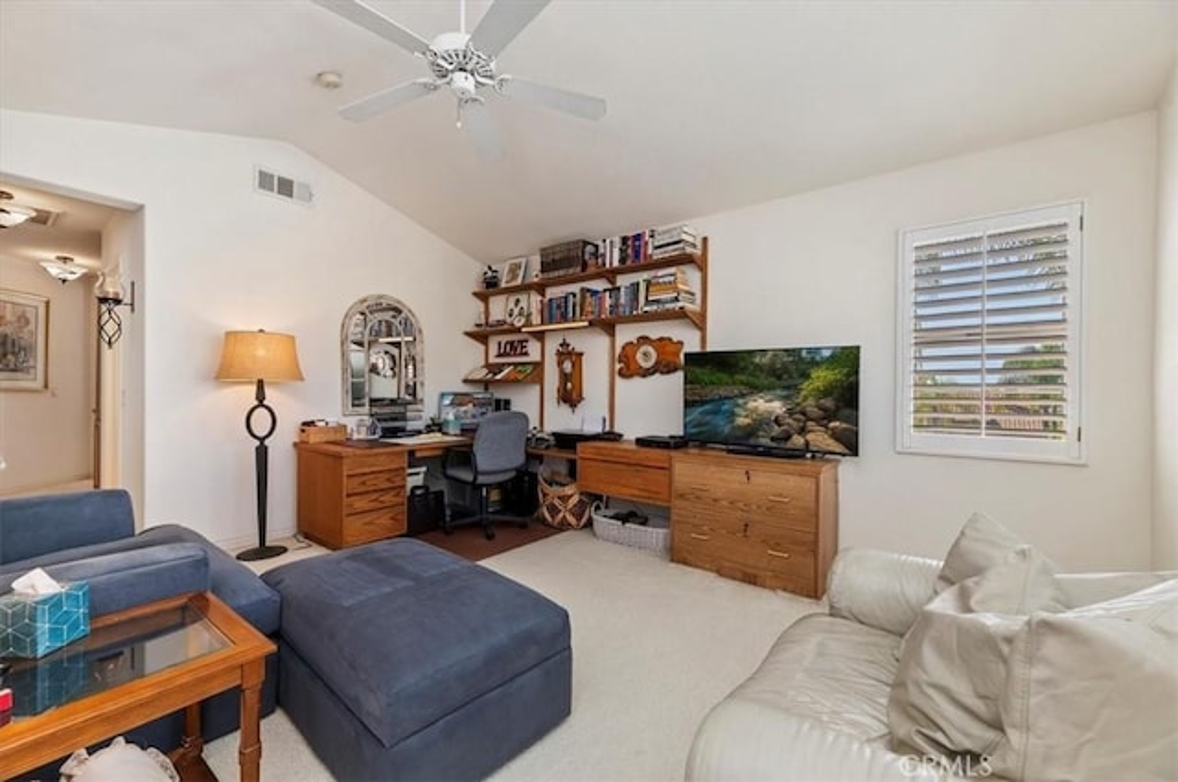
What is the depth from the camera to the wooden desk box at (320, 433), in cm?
383.8
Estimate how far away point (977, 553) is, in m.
1.331
